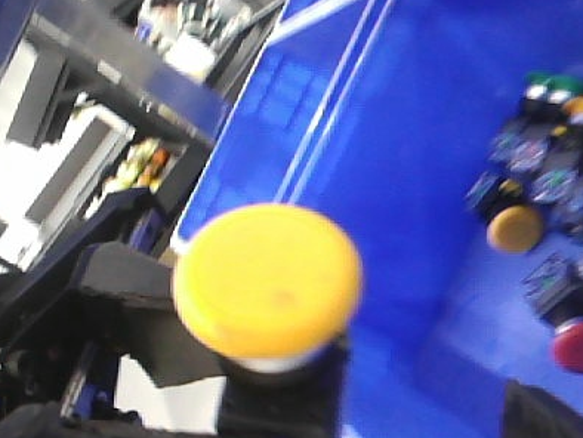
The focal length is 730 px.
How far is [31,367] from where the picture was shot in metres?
0.191

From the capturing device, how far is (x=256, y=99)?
100.3 centimetres

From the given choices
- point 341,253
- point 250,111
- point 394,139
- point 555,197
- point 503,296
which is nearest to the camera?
point 341,253

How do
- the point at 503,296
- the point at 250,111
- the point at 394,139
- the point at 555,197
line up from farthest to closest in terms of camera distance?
1. the point at 250,111
2. the point at 394,139
3. the point at 503,296
4. the point at 555,197

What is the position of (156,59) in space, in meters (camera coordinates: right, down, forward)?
(-0.189, -0.221, 1.021)

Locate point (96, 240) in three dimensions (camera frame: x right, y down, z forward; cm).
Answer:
(-6.5, 0.7, 24.2)

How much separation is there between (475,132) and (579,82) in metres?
0.088

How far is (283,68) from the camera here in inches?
39.51

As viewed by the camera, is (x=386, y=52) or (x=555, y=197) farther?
(x=386, y=52)

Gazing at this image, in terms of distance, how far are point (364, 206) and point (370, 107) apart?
7.8 cm

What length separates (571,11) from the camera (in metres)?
0.536

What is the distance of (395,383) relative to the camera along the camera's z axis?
600 millimetres

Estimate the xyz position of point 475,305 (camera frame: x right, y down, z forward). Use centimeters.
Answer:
(14.4, 6.8, 57.3)

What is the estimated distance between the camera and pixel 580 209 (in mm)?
470

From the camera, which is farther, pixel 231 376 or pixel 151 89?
pixel 151 89

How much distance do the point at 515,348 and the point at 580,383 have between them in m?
0.067

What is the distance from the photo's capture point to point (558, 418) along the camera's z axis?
0.327 ft

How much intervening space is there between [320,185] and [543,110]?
174 mm

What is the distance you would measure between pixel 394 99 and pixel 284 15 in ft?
1.515

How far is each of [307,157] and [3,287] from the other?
16.57 inches

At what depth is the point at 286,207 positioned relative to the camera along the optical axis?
6.25 inches

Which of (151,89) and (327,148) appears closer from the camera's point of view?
(327,148)

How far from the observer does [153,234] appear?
0.862ft
